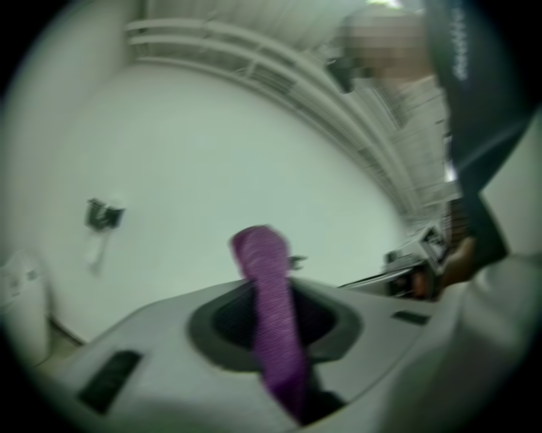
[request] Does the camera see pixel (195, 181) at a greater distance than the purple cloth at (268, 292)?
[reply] yes
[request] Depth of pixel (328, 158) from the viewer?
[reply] Seen from the camera, pixel (328, 158) lies at a depth of 1.219 m.
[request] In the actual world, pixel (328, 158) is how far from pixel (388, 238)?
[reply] A string stretched from pixel (328, 158) to pixel (388, 238) would measure 1.800 m.
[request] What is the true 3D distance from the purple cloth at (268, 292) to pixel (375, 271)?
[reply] The 3D distance between the purple cloth at (268, 292) and pixel (375, 271) comes to 2.063 m.
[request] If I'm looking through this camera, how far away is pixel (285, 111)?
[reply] The depth of pixel (285, 111) is 1.079 m.
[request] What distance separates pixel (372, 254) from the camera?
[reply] The camera depth at pixel (372, 254) is 1.372 m.
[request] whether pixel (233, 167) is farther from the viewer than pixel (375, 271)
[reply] no
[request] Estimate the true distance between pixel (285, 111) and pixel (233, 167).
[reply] Measured in 3D, the distance from pixel (285, 111) to pixel (233, 167) is 0.907 m.
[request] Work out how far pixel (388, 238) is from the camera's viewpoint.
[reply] Along the camera's viewing axis, pixel (388, 238) is 1.717 m out.
